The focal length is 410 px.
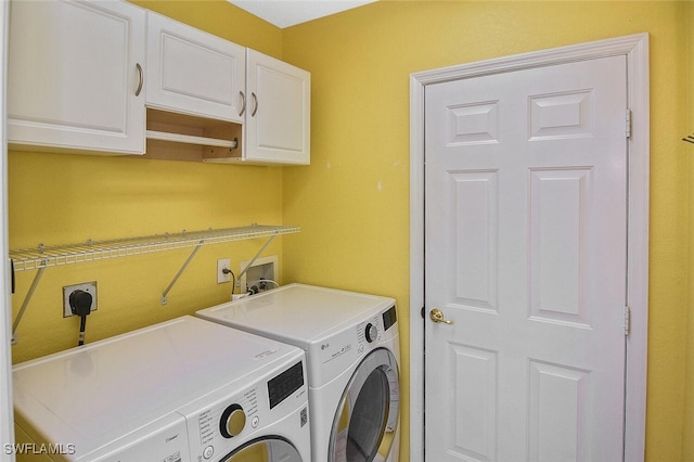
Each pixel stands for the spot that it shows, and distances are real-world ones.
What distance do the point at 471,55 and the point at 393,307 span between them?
1237 mm

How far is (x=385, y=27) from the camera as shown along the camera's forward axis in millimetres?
2076

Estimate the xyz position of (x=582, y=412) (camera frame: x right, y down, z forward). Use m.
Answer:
(0.97, 0.75, 1.67)

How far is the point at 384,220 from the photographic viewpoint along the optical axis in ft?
6.97

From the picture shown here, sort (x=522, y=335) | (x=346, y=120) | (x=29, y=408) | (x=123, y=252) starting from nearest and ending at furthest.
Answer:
(x=29, y=408)
(x=123, y=252)
(x=522, y=335)
(x=346, y=120)

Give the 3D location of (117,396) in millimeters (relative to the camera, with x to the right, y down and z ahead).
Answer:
(-627, 452, 1106)

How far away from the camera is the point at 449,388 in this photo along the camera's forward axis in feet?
6.45

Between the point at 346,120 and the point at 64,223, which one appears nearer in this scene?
the point at 64,223

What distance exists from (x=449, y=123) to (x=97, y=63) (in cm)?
142

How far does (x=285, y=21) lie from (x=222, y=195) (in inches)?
42.7

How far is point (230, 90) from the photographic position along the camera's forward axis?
5.64ft

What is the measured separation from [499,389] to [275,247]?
1.43 m

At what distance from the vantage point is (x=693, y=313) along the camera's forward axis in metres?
1.42

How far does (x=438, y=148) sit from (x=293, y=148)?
2.39 feet

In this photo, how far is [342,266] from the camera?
2.28 metres

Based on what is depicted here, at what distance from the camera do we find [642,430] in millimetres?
1544

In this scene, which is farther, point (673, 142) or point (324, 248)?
point (324, 248)

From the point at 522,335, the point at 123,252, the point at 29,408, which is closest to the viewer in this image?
the point at 29,408

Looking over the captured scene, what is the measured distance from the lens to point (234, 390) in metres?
1.14

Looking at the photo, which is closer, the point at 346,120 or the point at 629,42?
the point at 629,42

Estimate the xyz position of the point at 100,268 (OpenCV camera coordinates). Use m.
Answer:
(-0.98, 0.15, 1.61)

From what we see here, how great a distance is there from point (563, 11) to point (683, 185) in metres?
0.83

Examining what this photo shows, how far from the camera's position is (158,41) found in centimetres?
145
